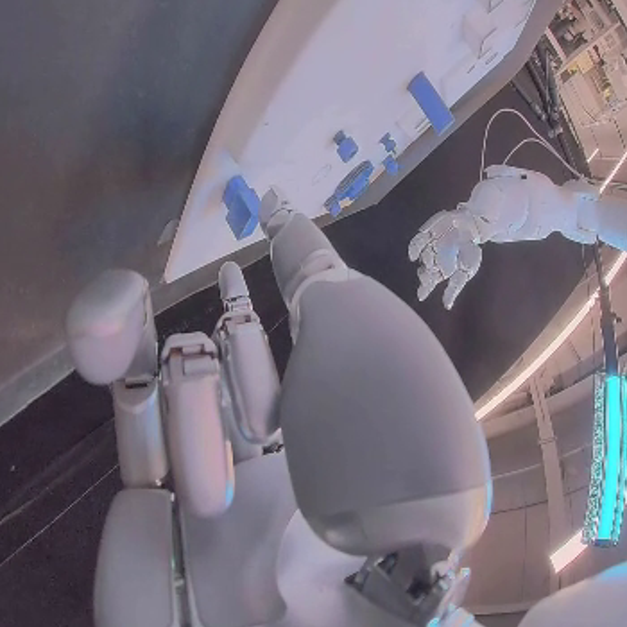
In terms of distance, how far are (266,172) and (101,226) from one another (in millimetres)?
98

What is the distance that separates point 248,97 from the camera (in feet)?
0.280

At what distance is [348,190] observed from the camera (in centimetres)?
29.6

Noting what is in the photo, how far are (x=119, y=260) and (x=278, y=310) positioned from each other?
859mm

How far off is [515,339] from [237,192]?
1.506 meters

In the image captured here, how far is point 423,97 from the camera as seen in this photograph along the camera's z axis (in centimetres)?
13.4

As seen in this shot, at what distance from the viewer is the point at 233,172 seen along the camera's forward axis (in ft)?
0.409

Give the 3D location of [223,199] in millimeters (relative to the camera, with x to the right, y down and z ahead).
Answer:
(-58, -59, 142)

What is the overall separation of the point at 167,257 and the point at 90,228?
0.261 feet

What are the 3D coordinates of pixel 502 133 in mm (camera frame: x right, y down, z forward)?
(635, -473, 574)

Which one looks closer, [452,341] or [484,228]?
[484,228]

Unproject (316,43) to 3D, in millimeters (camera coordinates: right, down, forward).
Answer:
(2, -81, 69)

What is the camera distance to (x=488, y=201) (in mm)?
303

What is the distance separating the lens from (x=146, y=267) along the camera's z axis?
0.469 ft

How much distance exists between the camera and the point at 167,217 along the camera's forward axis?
12.3 centimetres

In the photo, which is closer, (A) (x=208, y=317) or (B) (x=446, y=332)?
(A) (x=208, y=317)

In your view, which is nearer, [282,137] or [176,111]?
[176,111]

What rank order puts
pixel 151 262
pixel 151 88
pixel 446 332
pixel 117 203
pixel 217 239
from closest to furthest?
pixel 151 88
pixel 117 203
pixel 151 262
pixel 217 239
pixel 446 332

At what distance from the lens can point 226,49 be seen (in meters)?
0.065

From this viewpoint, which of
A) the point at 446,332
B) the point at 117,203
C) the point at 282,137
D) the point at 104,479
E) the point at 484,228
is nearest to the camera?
the point at 117,203

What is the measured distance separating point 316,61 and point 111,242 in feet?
0.400

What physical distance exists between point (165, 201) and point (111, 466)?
0.681 metres

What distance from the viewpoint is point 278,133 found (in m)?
0.110
